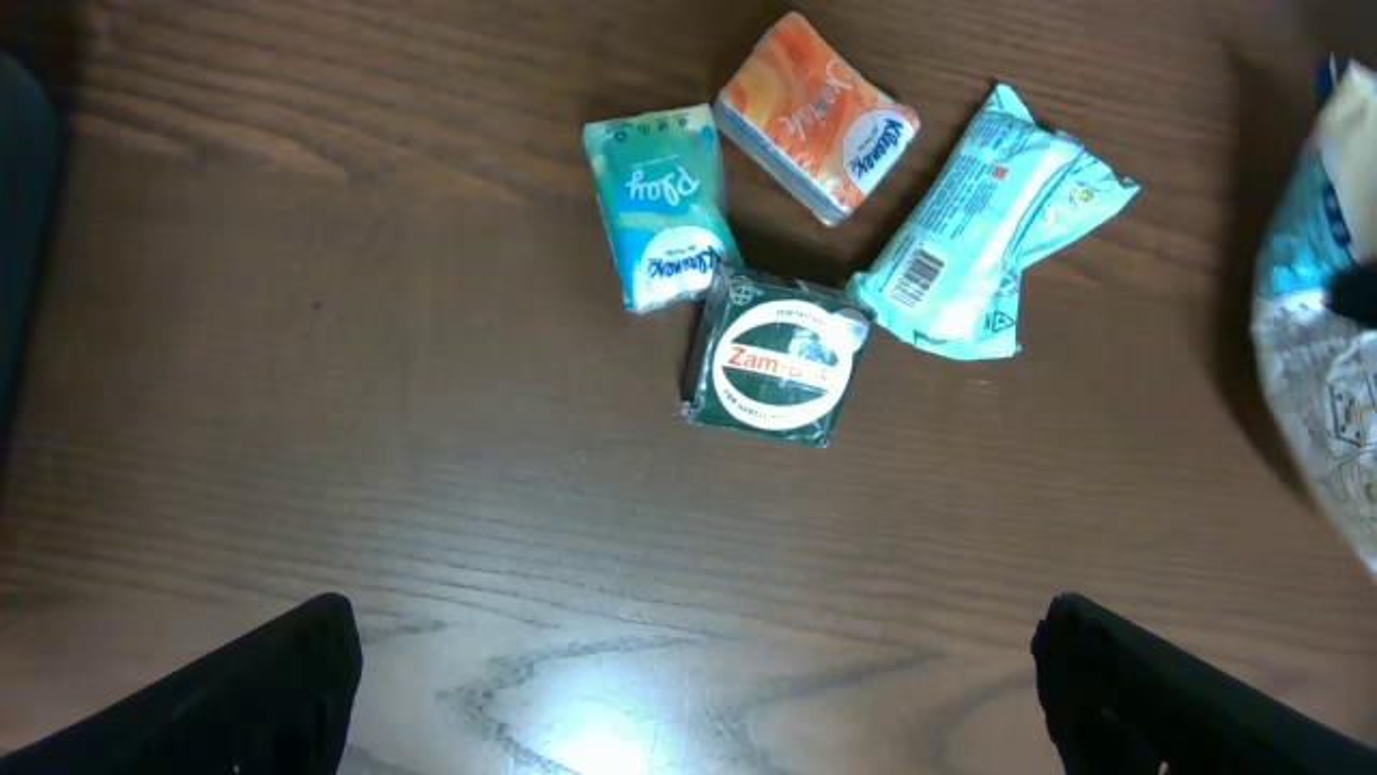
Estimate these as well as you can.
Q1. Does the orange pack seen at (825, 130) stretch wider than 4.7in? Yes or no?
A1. no

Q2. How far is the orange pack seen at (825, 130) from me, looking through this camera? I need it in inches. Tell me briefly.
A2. The orange pack seen at (825, 130) sits 11.2in from the camera.

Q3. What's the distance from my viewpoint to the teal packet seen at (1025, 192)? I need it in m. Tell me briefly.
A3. The teal packet seen at (1025, 192) has a depth from the camera of 0.289m.

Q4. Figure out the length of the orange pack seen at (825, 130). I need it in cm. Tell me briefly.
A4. At its longest, the orange pack seen at (825, 130) measures roughly 7.3cm.

